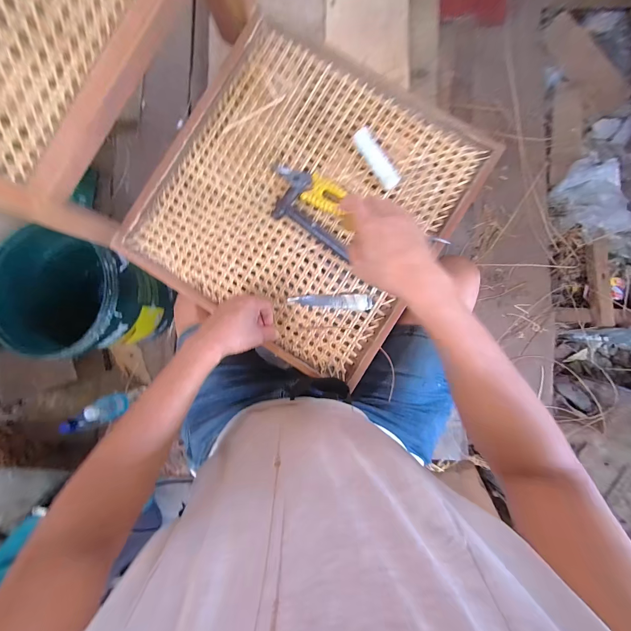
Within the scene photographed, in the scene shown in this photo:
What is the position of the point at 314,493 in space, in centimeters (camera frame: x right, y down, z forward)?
(-0.1, 15.3, 24.3)

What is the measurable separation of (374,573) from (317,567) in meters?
0.04

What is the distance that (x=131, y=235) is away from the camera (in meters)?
0.49

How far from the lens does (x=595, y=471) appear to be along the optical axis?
857 mm

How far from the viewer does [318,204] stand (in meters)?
0.46

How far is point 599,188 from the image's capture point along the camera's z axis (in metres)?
1.02

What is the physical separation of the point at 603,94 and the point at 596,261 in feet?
2.20

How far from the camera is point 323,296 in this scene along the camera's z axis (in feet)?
1.52

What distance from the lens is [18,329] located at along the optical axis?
2.296ft

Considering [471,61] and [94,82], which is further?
[471,61]

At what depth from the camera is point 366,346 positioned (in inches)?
18.34

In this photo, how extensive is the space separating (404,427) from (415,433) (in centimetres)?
1.8

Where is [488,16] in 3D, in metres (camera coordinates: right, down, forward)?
(0.619, -1.072, 1.016)

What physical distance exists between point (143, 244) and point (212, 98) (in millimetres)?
277

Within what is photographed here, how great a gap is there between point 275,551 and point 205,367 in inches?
8.20

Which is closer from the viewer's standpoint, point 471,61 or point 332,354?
point 332,354

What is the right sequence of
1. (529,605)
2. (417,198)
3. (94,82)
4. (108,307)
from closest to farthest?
(529,605) → (94,82) → (417,198) → (108,307)

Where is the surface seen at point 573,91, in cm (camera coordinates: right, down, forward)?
(98.4, -85.5, 108.2)

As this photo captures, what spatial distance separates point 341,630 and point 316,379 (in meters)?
0.32

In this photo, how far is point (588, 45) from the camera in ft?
3.38

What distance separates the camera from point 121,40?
0.35 meters

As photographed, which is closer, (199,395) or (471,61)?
(199,395)

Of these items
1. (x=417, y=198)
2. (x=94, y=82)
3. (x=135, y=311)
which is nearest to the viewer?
(x=94, y=82)
